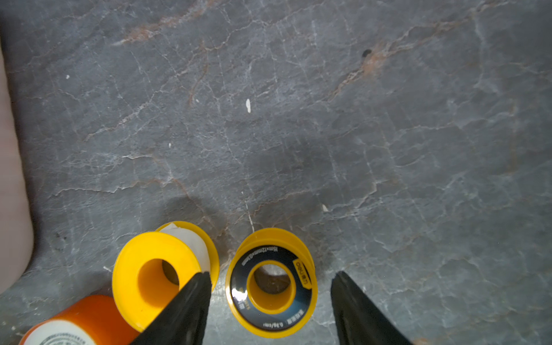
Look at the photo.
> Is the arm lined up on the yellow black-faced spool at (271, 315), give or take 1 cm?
No.
